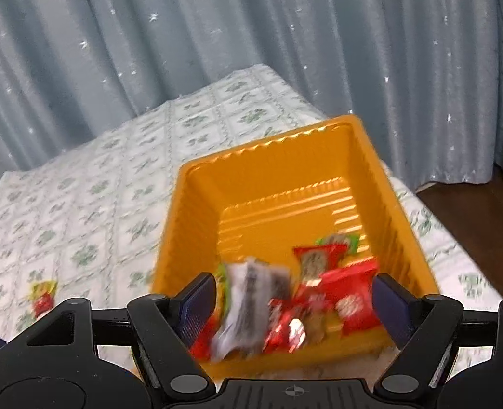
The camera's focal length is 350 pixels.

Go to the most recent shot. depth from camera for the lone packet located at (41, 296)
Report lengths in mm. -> 428
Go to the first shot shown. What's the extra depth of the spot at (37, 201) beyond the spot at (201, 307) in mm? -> 551
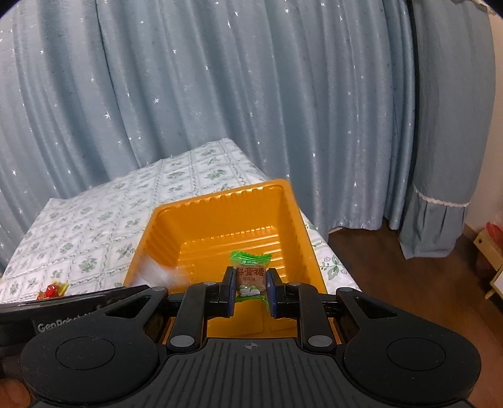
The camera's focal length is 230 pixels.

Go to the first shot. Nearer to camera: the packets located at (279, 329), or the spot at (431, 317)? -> spot at (431, 317)
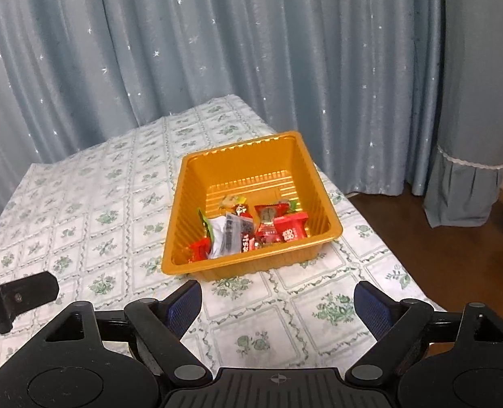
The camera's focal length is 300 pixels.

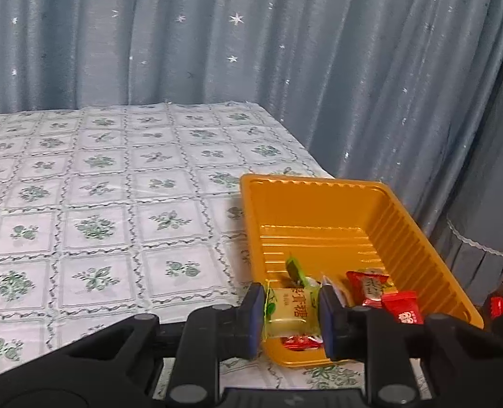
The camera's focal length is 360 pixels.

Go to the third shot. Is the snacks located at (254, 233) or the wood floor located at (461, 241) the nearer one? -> snacks
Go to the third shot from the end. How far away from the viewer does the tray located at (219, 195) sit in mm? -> 348
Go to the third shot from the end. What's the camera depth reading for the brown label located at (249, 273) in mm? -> 138
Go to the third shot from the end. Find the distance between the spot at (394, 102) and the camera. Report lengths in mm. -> 861
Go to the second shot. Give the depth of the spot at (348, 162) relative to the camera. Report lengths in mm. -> 1088
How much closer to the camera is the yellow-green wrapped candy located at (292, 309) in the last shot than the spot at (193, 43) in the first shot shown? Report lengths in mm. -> 665
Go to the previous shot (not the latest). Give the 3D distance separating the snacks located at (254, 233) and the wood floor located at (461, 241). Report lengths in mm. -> 1302
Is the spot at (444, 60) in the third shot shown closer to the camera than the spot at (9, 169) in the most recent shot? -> No.
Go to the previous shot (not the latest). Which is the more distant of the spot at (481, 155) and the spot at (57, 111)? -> spot at (481, 155)
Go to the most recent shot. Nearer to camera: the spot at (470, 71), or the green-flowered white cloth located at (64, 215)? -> green-flowered white cloth located at (64, 215)
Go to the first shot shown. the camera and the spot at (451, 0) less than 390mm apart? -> No.
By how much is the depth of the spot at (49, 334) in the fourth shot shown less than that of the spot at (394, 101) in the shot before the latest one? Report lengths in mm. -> 887
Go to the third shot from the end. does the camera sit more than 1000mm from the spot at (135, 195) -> No.
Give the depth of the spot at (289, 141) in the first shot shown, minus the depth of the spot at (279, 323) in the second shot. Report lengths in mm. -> 165
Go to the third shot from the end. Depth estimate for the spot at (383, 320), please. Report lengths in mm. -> 61
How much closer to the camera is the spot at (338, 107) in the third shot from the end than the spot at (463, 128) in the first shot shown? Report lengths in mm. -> 216
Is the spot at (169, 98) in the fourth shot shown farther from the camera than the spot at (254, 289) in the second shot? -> Yes.
